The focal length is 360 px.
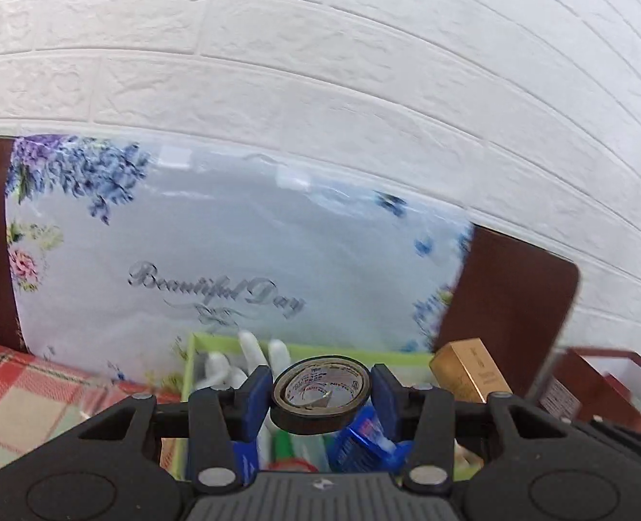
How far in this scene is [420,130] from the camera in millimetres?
325

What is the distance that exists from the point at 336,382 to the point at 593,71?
48.9cm

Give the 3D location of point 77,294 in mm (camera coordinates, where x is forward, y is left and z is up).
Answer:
(305, 249, -31)

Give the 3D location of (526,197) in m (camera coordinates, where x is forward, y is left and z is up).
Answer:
(0.363, -0.238, 0.077)

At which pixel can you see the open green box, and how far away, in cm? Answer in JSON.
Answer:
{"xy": [204, 345], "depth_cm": 31.3}

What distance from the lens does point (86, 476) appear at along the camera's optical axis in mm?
49

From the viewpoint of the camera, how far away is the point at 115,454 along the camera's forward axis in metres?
0.06

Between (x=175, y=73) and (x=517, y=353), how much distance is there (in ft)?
1.66

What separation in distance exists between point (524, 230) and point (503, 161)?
0.09 metres

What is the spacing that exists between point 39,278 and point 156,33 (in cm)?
27.1

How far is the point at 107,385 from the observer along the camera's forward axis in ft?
1.06

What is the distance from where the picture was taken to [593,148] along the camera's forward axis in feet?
1.15

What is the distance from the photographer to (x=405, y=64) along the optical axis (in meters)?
0.30

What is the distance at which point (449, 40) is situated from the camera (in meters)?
0.29

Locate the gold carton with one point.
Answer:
[469, 369]

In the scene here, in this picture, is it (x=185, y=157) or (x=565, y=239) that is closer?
(x=185, y=157)

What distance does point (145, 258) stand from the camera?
30.5cm
